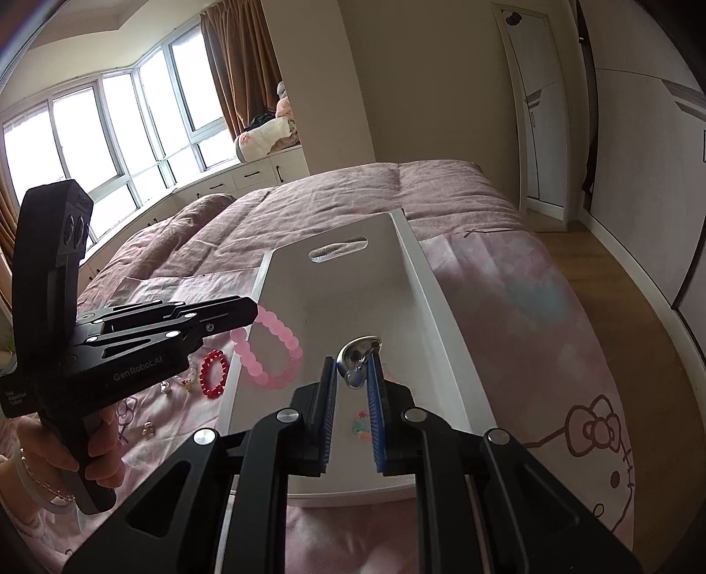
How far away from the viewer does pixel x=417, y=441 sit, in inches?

3 inches

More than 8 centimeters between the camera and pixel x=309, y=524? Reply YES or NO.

YES

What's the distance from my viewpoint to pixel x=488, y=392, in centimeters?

21 centimeters

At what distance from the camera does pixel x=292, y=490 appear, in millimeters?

199 millimeters

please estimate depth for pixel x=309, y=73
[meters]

1.02 meters

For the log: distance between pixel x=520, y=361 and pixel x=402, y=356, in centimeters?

12 centimeters

